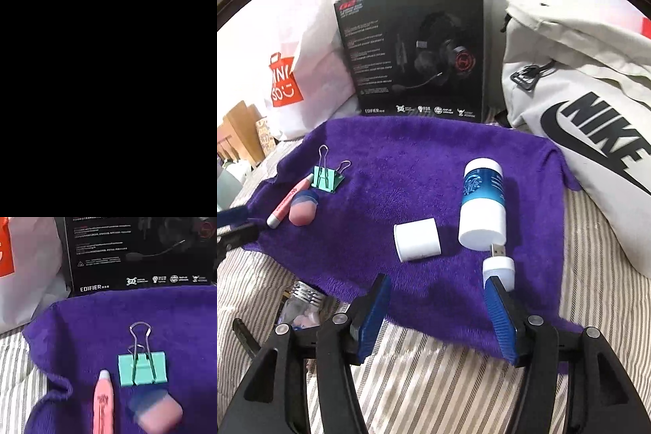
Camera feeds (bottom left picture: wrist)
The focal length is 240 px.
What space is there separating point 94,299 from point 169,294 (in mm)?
88

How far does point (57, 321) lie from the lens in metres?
0.250

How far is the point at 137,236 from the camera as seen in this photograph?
0.993 feet

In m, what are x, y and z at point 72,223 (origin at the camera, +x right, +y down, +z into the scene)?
(-0.046, -0.130, 0.281)

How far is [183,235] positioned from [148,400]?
0.240m

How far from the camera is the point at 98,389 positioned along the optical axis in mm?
193

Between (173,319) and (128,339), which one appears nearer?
(128,339)

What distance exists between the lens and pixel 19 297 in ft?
0.877

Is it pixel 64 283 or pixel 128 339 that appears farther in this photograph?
pixel 64 283

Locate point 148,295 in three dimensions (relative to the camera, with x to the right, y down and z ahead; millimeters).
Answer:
(45, -36, 280)

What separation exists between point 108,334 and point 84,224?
0.471ft

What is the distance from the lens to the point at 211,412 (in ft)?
0.584

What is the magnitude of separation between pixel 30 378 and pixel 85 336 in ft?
0.240

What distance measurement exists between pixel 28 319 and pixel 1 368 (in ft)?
0.232

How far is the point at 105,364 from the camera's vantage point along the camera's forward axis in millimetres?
231

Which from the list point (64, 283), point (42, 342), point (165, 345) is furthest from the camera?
point (64, 283)

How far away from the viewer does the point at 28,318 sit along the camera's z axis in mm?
293

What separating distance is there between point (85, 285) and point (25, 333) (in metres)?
0.119

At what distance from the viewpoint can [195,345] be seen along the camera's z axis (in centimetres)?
24.6

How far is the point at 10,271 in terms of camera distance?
0.237 metres

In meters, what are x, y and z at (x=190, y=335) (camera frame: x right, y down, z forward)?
(0.090, 0.009, 0.258)

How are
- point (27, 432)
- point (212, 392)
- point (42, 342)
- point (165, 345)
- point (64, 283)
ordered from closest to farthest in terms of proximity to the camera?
1. point (27, 432)
2. point (212, 392)
3. point (42, 342)
4. point (165, 345)
5. point (64, 283)

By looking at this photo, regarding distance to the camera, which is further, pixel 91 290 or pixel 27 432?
pixel 91 290
